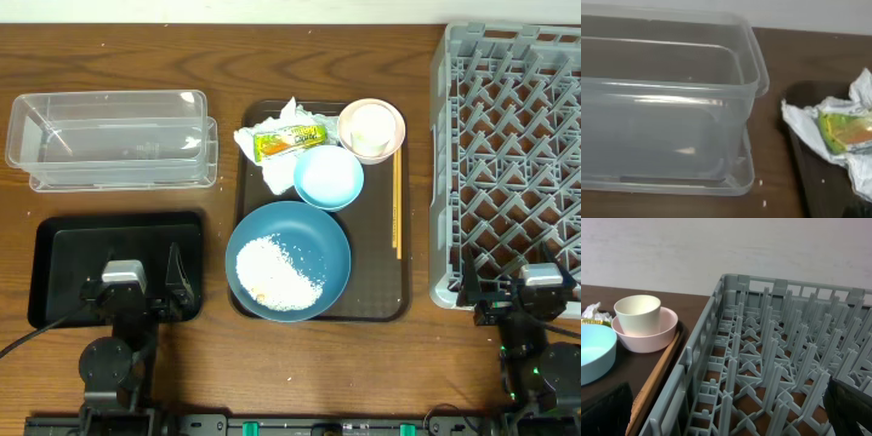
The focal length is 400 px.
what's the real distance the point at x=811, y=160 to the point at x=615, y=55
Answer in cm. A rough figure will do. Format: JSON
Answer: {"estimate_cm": 21}
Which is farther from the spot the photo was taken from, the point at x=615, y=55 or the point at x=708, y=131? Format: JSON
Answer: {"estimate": "point at x=615, y=55"}
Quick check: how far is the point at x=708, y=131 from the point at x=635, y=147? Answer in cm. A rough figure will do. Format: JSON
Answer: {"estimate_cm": 6}
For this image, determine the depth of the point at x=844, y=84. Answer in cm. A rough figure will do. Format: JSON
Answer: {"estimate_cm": 47}
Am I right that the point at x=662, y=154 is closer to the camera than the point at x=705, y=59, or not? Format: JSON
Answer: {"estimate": true}
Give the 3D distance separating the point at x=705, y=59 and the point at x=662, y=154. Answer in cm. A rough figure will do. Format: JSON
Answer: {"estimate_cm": 11}
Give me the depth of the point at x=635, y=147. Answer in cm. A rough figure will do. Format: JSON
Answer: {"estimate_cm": 31}
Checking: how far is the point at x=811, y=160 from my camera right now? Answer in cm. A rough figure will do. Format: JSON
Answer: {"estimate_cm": 38}
